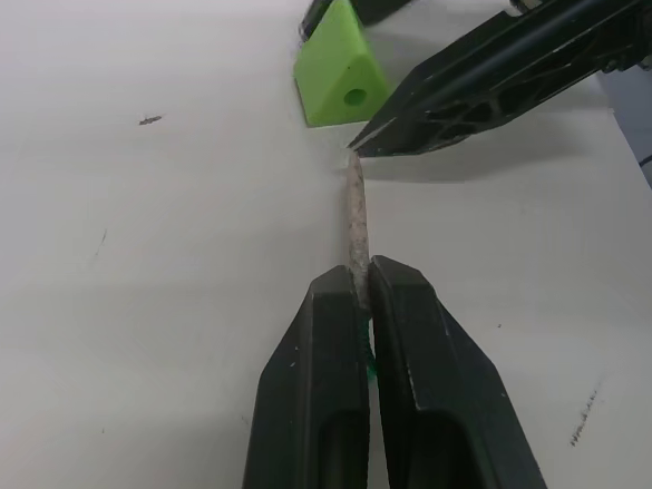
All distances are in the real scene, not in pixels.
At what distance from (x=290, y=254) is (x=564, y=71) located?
8.2 cm

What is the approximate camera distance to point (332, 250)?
113 millimetres

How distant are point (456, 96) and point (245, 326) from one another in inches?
2.93

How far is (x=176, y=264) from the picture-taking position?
0.362 feet

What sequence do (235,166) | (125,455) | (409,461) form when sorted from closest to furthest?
(409,461) < (125,455) < (235,166)

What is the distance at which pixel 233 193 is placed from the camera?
0.122 metres

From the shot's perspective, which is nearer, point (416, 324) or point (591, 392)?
point (416, 324)

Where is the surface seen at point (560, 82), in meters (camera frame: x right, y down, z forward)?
(0.060, -0.041, 0.110)

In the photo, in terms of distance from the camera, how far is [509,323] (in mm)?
108

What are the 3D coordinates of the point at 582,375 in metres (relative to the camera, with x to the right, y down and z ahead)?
(0.060, 0.031, 0.103)

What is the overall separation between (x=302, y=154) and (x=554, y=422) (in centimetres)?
9.4

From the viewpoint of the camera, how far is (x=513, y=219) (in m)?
0.124

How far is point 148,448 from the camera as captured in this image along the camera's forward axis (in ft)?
0.293

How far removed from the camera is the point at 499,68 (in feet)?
0.333

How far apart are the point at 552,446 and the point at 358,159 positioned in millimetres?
86

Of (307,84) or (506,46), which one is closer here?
(506,46)

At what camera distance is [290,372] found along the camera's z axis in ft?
0.216

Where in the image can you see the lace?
[354, 221]
